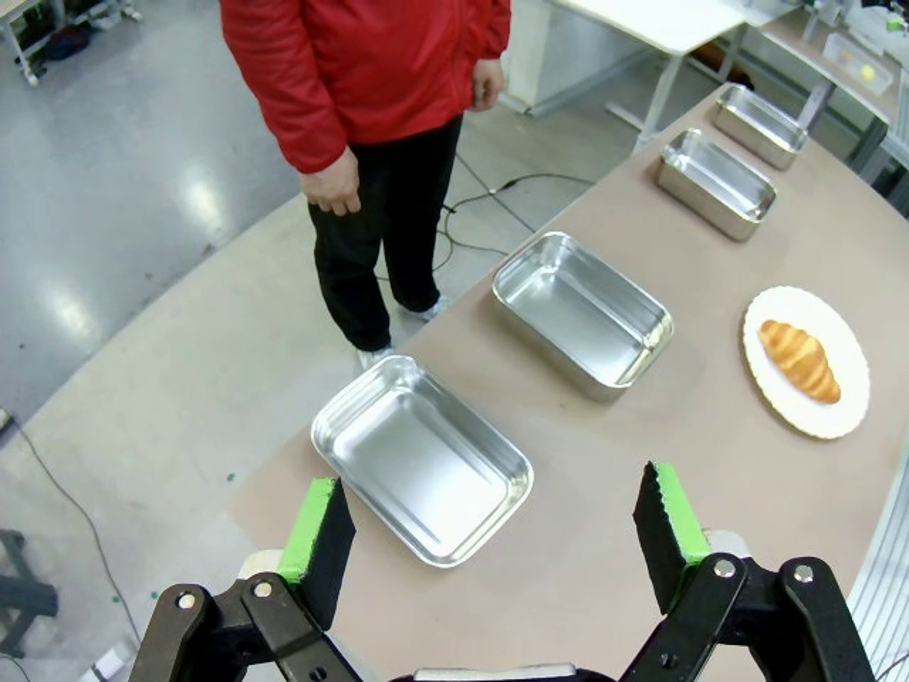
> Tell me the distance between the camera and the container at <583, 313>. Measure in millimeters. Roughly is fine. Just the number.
588
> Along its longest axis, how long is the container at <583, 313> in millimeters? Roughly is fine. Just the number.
190
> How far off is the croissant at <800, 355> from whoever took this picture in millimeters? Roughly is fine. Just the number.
532
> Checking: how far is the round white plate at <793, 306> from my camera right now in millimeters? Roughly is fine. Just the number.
604
